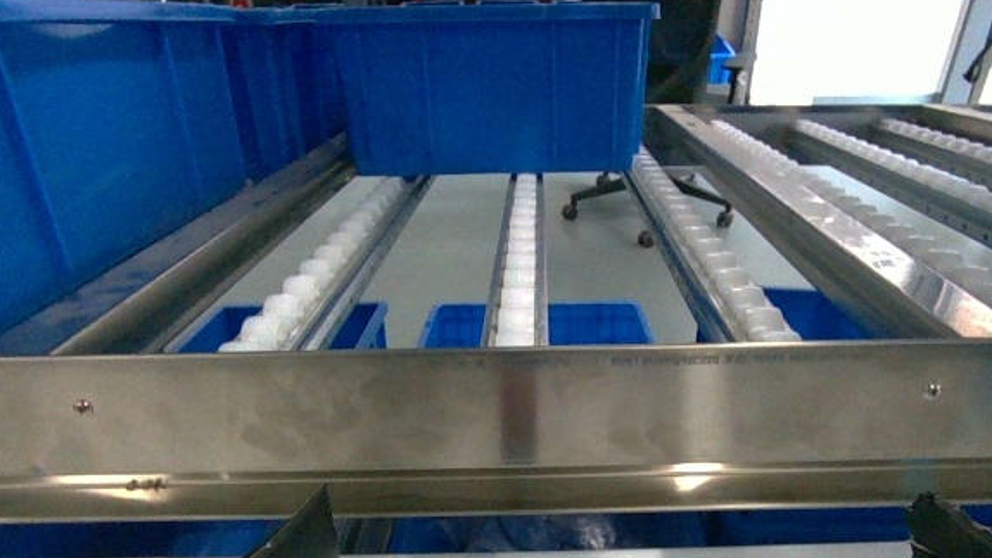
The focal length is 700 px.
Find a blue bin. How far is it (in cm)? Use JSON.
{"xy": [458, 88], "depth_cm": 72.7}
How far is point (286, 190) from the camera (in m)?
0.650
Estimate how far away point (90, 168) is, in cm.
45.4
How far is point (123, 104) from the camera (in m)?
0.489
